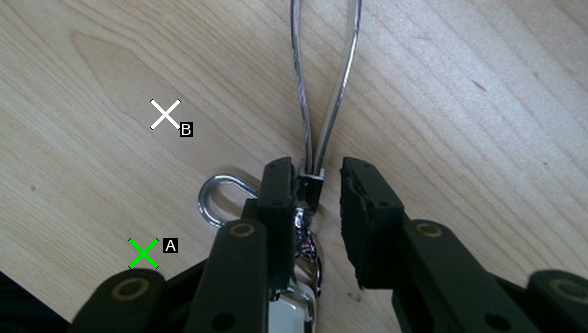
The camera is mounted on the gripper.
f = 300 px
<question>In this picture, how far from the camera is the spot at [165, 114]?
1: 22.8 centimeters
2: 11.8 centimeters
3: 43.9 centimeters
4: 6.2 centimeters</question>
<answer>2</answer>
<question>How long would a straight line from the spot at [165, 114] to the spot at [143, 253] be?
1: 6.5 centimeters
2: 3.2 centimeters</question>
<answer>1</answer>
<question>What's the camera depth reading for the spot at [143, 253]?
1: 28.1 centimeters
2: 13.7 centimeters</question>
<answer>2</answer>
